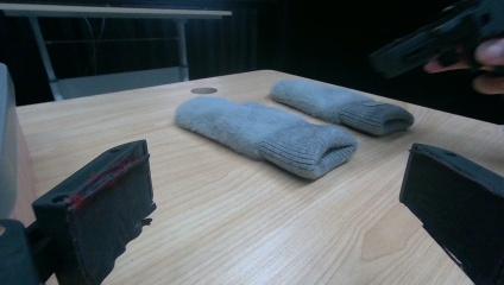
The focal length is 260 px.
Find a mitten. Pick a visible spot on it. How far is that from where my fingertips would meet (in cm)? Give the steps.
Where the fingertips would meet: at (274, 159), depth ≈ 11.4 cm
Mitten: at (331, 103), depth ≈ 36.0 cm
Forward = object depth - fingertip depth = 36.0 - 11.4 = 24.6 cm
Right of the fingertips ≈ 10.0 cm
Down from the fingertips ≈ -6.2 cm
Straight-line distance = √(forward² + right² + down²) = √(24.6² + 10.0² + (-6.2)²) = 27.3 cm
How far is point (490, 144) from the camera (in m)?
0.313
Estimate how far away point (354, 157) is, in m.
0.274
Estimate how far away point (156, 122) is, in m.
0.348
